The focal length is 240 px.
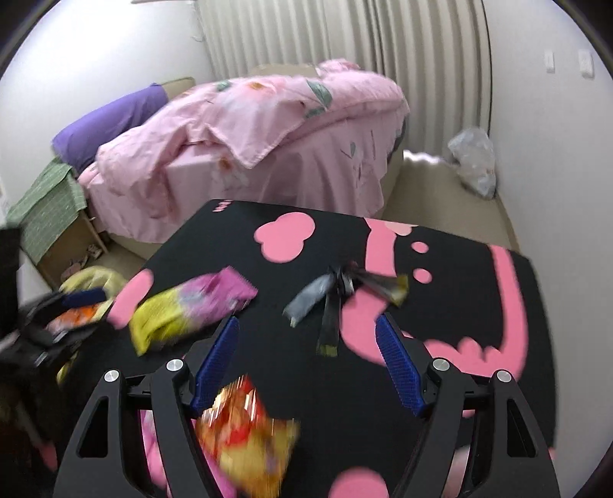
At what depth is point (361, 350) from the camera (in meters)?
0.18

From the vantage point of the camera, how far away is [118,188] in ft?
1.56

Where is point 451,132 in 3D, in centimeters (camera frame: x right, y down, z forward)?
(116.5, -101.1, 145.7)

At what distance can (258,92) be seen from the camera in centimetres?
29.7

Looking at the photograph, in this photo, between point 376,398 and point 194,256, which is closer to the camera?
point 376,398

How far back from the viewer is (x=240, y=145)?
0.30 metres

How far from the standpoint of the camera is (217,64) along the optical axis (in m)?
1.84

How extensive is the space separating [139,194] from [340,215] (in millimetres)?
512

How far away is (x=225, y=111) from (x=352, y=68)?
141.8cm

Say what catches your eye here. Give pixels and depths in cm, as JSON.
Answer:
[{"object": "mat", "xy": [476, 361], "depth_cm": 15.6}, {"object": "yellow-and-purple bag", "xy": [191, 310], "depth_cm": 19.5}, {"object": "orange-red shiny wrapper", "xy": [248, 433], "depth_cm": 10.5}]

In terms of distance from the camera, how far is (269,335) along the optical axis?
199 millimetres

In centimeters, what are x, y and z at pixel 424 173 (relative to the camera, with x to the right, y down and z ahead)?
(84.5, -61.0, 148.5)

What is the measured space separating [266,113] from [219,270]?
0.745 feet

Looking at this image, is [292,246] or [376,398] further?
[292,246]

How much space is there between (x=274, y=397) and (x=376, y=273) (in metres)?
0.15

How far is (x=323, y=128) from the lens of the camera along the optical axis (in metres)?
0.37

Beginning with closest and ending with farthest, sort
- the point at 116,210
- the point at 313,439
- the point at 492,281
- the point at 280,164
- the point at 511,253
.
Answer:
the point at 313,439 → the point at 492,281 → the point at 511,253 → the point at 280,164 → the point at 116,210

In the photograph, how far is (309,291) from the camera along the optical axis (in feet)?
0.70
